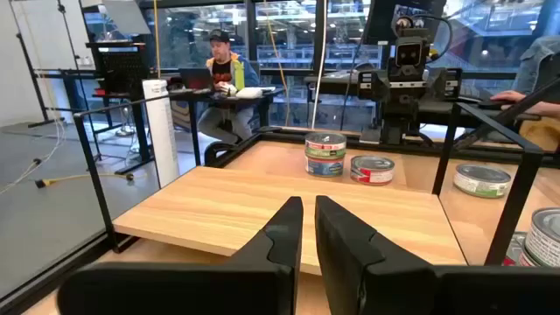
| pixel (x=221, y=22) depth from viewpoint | 121.2 in |
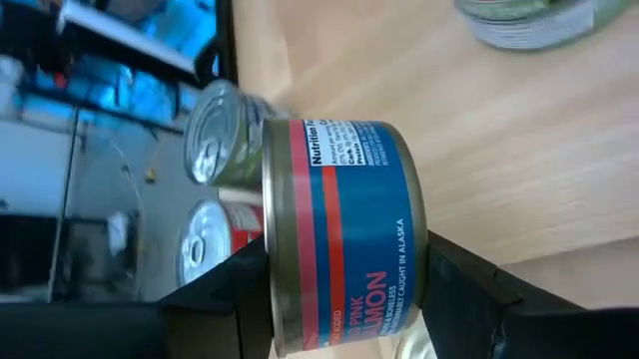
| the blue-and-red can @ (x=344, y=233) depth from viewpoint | 3.3 in |
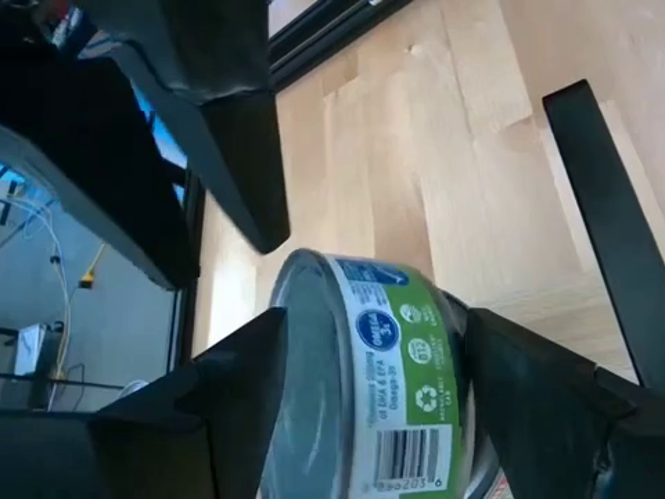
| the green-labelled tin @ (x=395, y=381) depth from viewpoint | 3.7 in |
